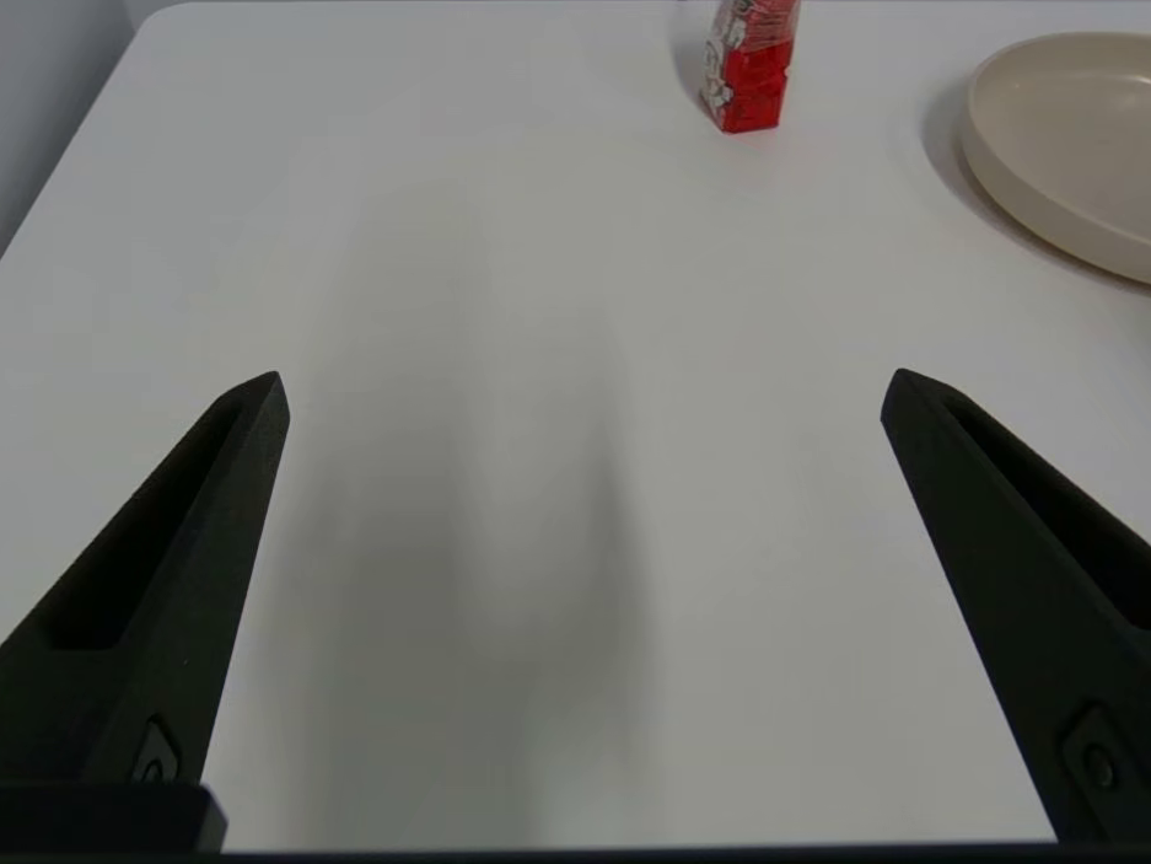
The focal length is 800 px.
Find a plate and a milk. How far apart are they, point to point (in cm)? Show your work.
Plate: at (1140, 153), depth ≈ 44.6 cm
Milk: at (753, 57), depth ≈ 42.3 cm
Difference in the image plane ≈ 23.1 cm
Depth difference = 44.6 − 42.3 = 2.3 cm
Straight-line distance = √(difference in the image plane² + depth difference²) = √(23.1² + 2.3²) = 23.2 cm
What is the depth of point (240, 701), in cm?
25.7
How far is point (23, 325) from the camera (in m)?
0.363
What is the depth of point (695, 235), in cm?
40.3
